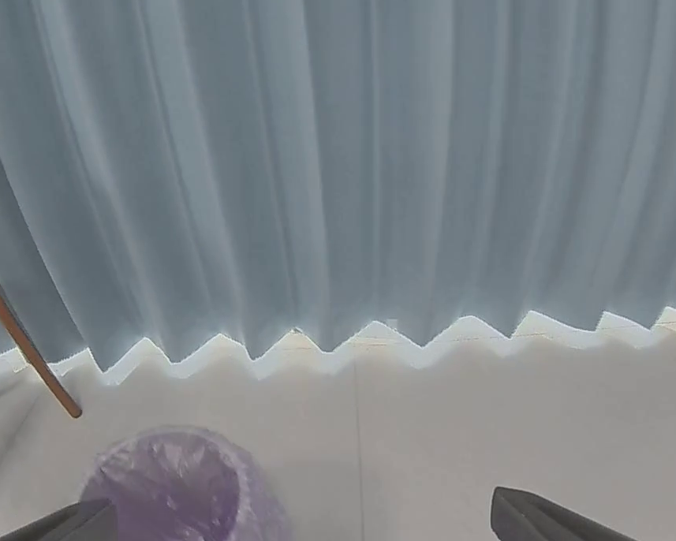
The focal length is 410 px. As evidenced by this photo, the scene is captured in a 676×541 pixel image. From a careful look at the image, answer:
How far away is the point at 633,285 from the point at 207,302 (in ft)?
3.295

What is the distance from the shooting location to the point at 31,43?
1.937ft

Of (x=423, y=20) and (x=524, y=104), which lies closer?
(x=423, y=20)

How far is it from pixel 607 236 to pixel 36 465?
131.3cm

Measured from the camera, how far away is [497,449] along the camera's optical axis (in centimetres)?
69.5

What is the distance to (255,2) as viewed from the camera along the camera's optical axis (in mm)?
582

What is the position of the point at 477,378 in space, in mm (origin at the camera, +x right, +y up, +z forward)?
(307, -230, 851)

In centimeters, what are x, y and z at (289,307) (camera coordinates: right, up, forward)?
(-11.0, -8.5, 92.9)

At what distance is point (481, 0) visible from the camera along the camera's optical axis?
56.9 centimetres

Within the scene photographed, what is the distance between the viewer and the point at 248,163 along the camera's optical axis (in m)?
0.730

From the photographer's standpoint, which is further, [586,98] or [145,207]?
[145,207]

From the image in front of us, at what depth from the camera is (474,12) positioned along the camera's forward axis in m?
0.572

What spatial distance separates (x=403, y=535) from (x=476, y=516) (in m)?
0.127

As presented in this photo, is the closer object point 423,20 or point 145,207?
point 423,20

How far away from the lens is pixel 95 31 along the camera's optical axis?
0.562 meters

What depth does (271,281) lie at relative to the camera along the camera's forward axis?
0.862 metres

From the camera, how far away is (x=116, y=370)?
36.52 inches

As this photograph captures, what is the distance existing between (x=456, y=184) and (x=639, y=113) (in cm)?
38.0

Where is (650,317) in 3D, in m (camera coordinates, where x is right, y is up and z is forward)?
(0.783, -0.103, 0.881)

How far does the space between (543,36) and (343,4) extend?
0.326 meters

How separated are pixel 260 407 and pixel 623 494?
723 millimetres
